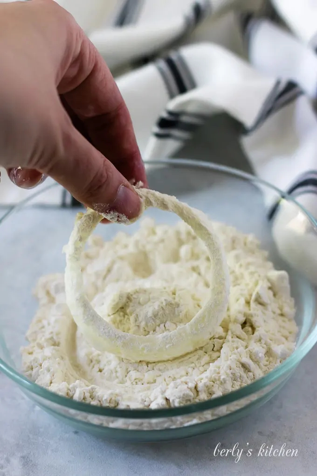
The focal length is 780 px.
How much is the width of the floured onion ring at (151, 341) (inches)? 3.1 in
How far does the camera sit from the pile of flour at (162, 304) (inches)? 15.4 in
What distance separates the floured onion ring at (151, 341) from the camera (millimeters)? 376 mm
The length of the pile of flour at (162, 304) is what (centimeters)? 14.2 cm
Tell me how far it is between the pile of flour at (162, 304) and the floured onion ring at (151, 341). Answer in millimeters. 23 mm
